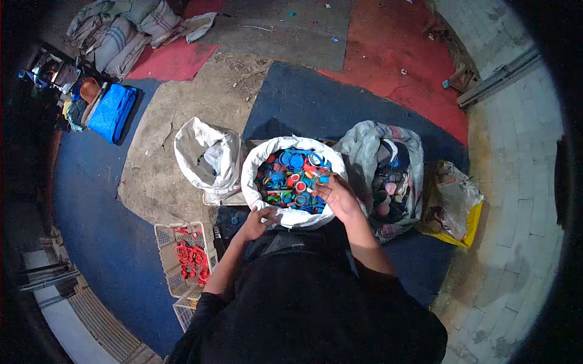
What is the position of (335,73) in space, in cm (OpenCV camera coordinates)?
(49.1, -106.2, 153.5)

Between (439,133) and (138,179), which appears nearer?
(439,133)

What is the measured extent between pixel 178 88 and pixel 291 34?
1.345 metres

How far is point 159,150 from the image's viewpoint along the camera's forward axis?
145.7cm

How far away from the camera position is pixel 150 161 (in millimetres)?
1450

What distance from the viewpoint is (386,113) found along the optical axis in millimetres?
1475

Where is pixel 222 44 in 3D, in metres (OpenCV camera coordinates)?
(-0.662, -1.472, 1.486)

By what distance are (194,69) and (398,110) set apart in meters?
2.067

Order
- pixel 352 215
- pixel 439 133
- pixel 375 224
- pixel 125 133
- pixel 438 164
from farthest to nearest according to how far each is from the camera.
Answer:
1. pixel 125 133
2. pixel 439 133
3. pixel 438 164
4. pixel 375 224
5. pixel 352 215

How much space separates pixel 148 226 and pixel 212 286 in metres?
1.623

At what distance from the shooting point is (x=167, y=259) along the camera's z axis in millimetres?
896

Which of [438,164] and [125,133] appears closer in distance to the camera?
[438,164]

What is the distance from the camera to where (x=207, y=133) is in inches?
28.98

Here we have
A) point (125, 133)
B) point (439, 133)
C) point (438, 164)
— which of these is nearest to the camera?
point (438, 164)

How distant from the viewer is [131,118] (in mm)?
1397

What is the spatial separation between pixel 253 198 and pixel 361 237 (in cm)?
38.4

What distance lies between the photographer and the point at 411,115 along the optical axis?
144.7 cm

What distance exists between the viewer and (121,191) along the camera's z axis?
1.457 metres

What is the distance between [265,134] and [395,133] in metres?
0.997

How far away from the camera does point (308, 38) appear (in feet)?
5.200

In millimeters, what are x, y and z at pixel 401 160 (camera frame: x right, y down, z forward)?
(577, -112, 792)

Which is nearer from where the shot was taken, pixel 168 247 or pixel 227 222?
pixel 168 247

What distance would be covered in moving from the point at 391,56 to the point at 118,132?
126.72 inches
